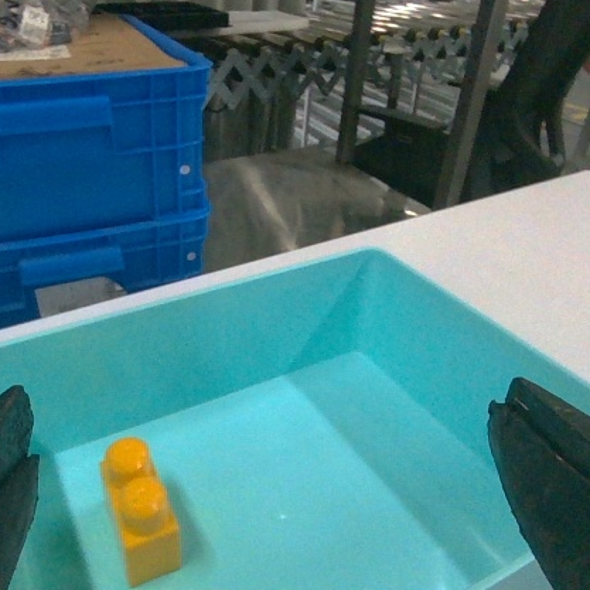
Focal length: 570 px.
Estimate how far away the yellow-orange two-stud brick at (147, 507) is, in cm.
30.5
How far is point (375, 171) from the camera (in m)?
1.564
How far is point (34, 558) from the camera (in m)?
0.328
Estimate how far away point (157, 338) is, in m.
0.399
